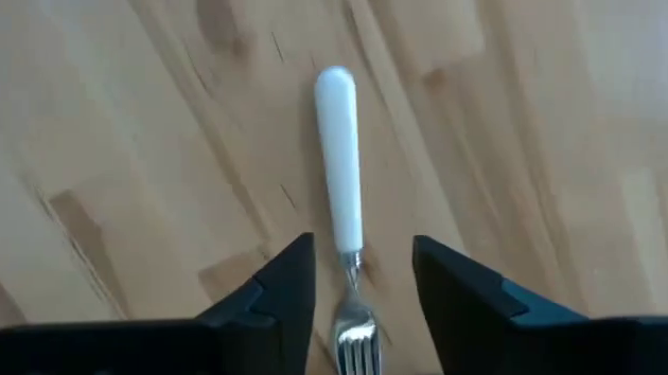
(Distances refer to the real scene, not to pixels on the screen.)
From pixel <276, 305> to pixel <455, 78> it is 14.1 centimetres.
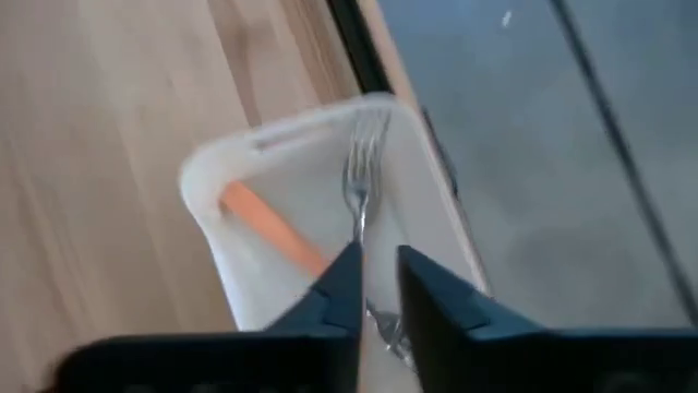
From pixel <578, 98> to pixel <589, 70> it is 13.1 centimetres.
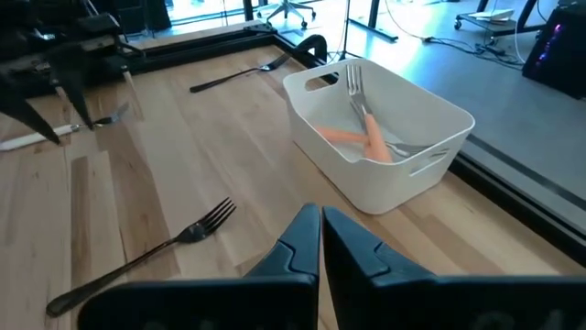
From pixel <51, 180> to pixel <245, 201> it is 24.4 centimetres.
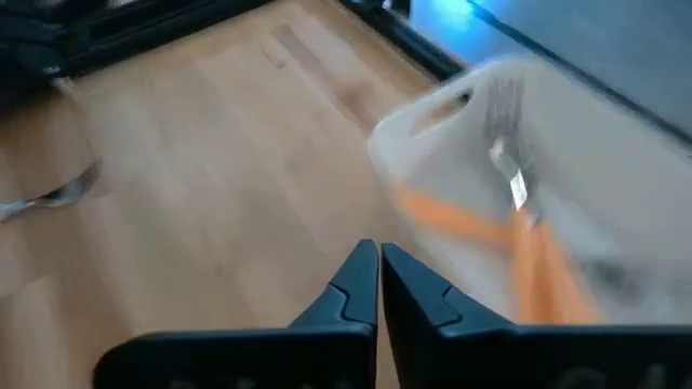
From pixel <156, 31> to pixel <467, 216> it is 38.3 centimetres.
